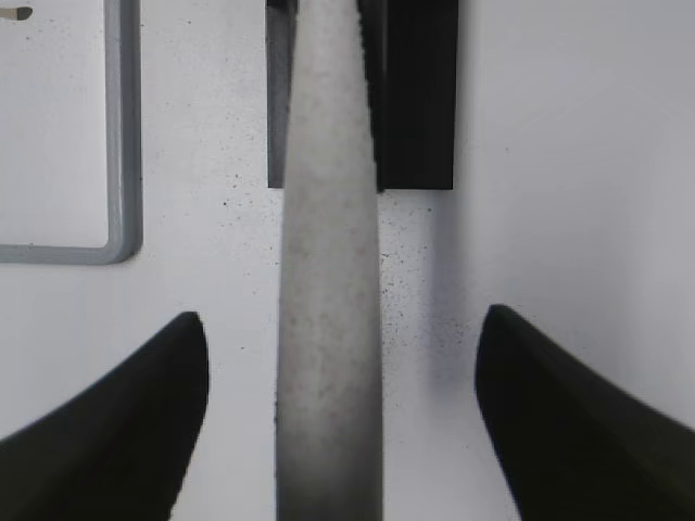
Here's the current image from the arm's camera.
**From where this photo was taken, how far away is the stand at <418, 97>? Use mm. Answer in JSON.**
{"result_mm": 216}

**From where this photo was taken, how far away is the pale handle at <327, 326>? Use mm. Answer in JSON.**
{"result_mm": 91}

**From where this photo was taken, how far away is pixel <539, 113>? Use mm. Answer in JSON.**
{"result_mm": 219}

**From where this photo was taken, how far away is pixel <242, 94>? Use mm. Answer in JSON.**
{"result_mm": 224}

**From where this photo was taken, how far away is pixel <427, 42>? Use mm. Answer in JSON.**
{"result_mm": 213}

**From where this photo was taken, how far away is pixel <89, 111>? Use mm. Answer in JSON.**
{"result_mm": 223}

